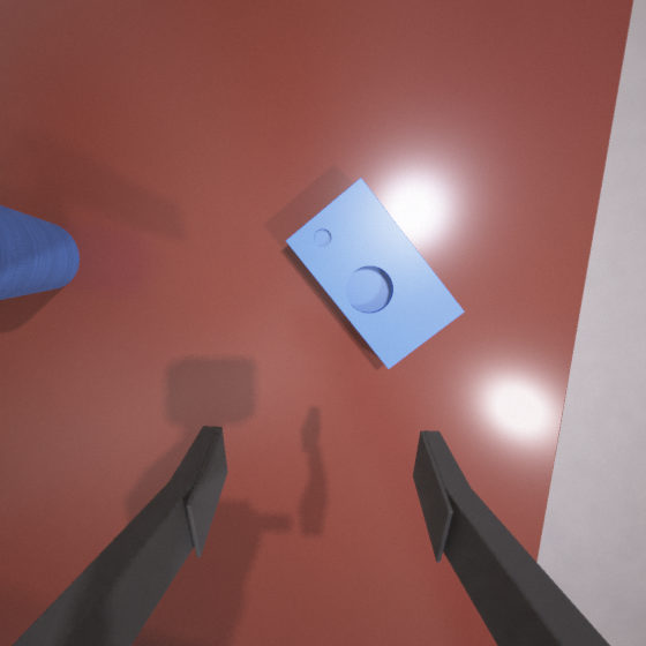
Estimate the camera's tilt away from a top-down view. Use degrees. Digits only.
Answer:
8
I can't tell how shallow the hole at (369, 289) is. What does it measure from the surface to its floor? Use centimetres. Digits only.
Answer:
1.1
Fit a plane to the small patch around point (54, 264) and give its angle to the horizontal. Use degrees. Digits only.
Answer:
83
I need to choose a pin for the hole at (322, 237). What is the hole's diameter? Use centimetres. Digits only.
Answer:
1.2
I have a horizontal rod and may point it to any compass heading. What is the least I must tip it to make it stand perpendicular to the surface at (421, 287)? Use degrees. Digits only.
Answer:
90
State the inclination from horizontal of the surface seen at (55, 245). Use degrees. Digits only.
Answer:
83
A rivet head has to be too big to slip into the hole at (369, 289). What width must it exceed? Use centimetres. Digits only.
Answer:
3.4
